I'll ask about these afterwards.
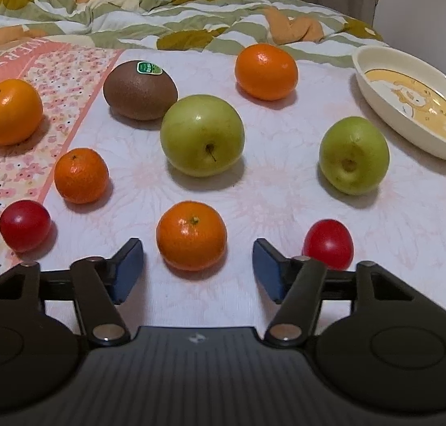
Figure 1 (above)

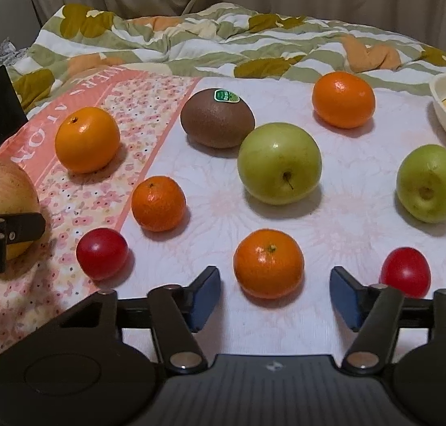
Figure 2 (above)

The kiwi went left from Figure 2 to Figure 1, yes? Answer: yes
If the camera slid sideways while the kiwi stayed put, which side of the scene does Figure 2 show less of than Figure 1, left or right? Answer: right
